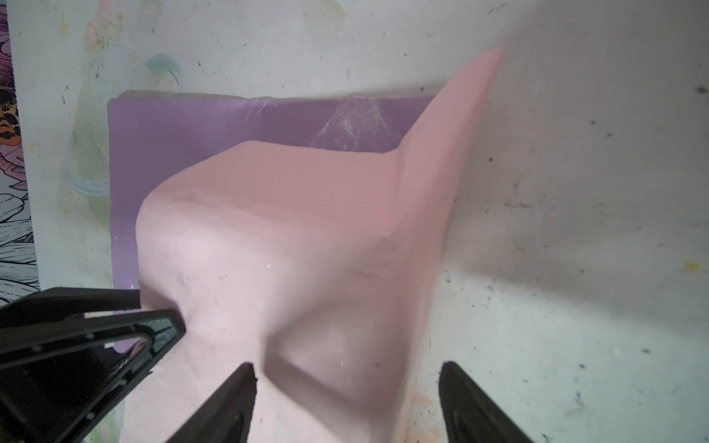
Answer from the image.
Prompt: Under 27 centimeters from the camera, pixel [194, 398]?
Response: yes

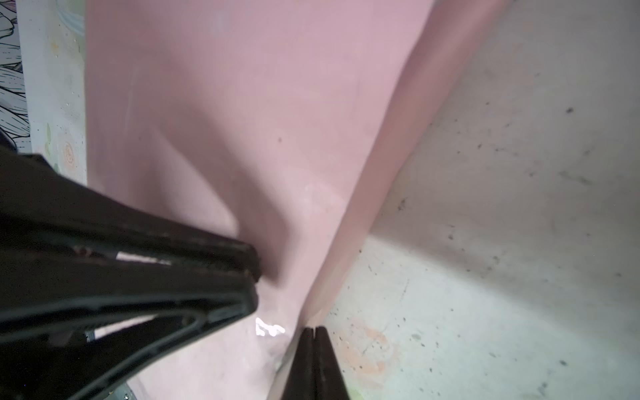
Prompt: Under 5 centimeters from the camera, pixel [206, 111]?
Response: no

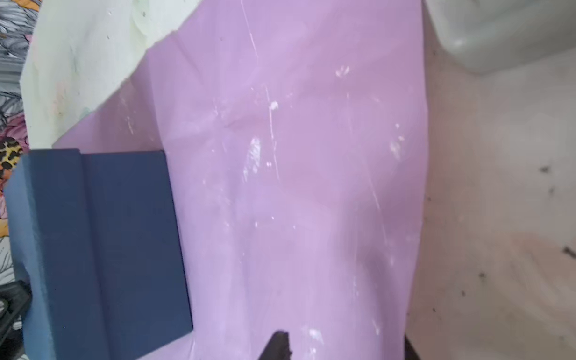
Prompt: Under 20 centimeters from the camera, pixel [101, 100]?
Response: no

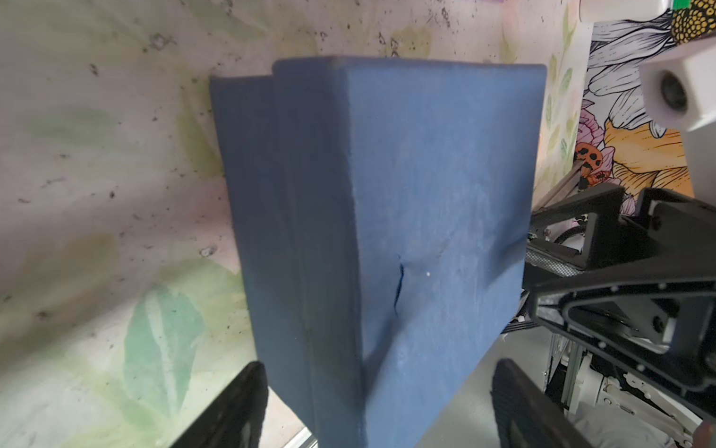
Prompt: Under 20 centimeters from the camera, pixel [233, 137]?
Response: yes

